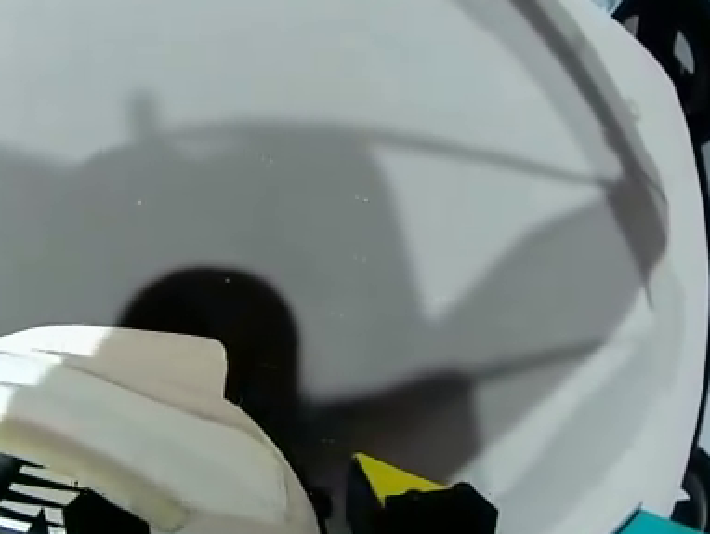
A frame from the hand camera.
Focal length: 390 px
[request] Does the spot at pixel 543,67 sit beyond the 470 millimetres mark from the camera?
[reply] no
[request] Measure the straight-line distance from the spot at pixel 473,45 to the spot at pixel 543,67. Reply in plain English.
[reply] Straight-line distance, the spot at pixel 473,45 to the spot at pixel 543,67: 78 millimetres.
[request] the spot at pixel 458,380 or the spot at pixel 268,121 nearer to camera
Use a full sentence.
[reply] Out of the spot at pixel 458,380 and the spot at pixel 268,121, closest to the camera is the spot at pixel 268,121.
